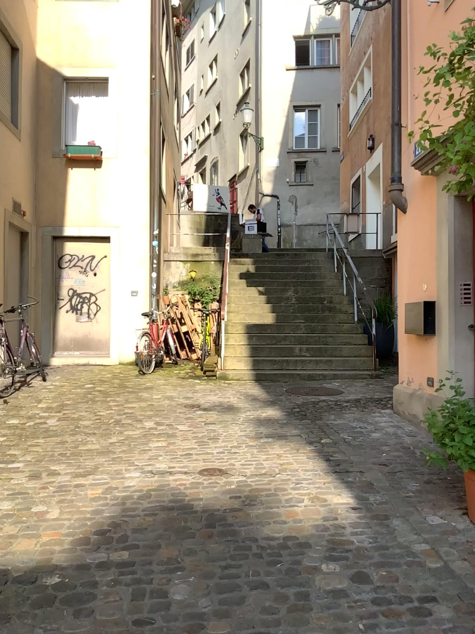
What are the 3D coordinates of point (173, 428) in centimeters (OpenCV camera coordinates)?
(-58, 100, 466)

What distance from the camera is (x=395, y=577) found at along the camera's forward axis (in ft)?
7.49

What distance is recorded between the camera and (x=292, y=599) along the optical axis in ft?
7.00

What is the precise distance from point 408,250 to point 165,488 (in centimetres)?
305

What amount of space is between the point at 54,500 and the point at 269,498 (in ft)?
4.22

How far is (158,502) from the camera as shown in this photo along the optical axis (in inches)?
122

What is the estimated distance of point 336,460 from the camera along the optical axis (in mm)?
3758

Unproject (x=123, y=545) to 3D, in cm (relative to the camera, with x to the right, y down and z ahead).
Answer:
(-57, 113, 260)

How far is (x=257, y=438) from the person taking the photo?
171 inches

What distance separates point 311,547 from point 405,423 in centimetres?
241

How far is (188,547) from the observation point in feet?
8.40

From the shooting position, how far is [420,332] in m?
4.66

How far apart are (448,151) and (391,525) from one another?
200 centimetres

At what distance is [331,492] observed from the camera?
3.19 m

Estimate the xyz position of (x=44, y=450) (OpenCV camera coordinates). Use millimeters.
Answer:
(-1499, 1047, 4078)

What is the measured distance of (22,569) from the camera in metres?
2.41

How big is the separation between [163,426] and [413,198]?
9.89 feet
